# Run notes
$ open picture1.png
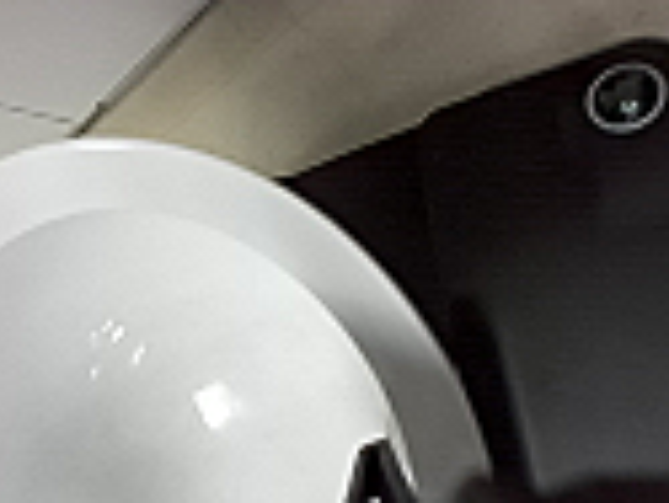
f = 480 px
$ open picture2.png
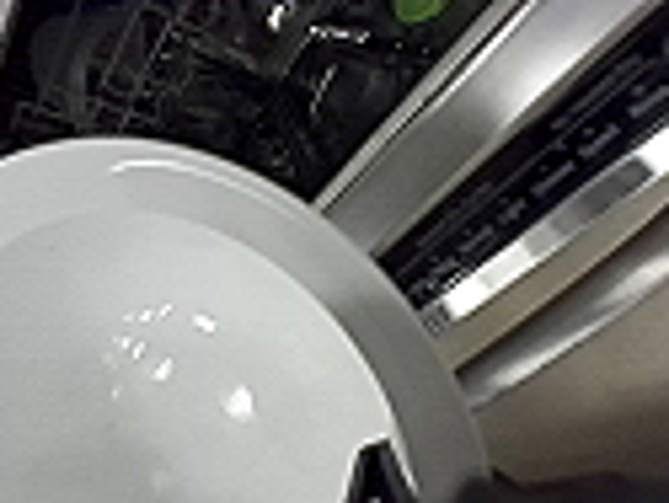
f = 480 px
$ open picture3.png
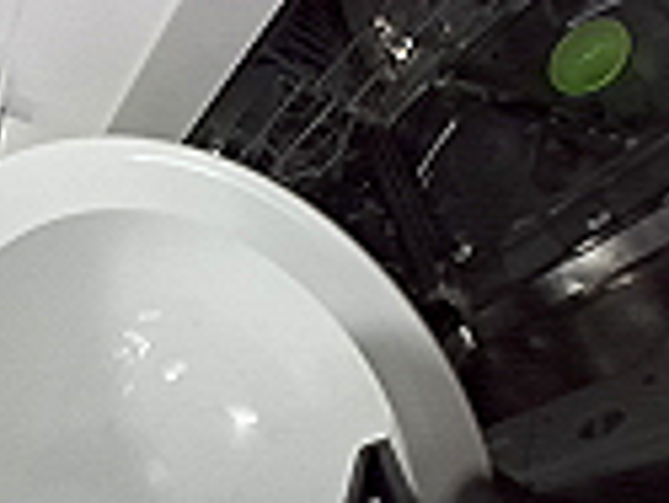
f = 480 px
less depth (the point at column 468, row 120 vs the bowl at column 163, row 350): the bowl at column 163, row 350
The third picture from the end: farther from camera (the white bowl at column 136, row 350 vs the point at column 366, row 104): the point at column 366, row 104
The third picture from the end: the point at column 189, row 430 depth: 19.7 centimetres
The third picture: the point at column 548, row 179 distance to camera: 72.8 centimetres
